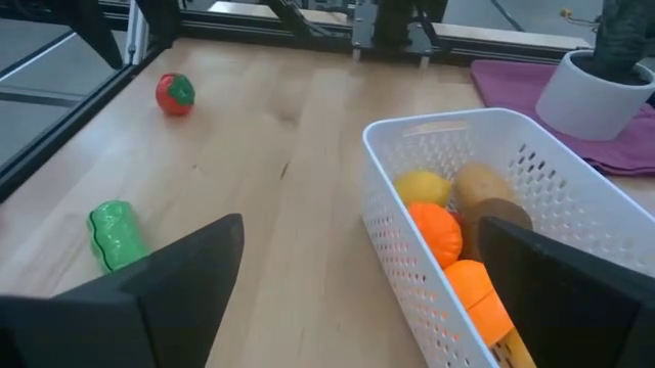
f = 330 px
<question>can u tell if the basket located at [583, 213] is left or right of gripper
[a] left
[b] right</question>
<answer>[b] right</answer>
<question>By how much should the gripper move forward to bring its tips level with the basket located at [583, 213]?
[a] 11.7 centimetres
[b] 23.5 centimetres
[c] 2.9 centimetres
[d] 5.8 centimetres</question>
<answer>[a] 11.7 centimetres</answer>
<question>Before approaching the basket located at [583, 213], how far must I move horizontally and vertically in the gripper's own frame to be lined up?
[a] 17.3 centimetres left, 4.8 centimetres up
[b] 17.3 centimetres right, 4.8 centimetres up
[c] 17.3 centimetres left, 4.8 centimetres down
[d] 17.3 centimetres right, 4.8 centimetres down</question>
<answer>[d] 17.3 centimetres right, 4.8 centimetres down</answer>
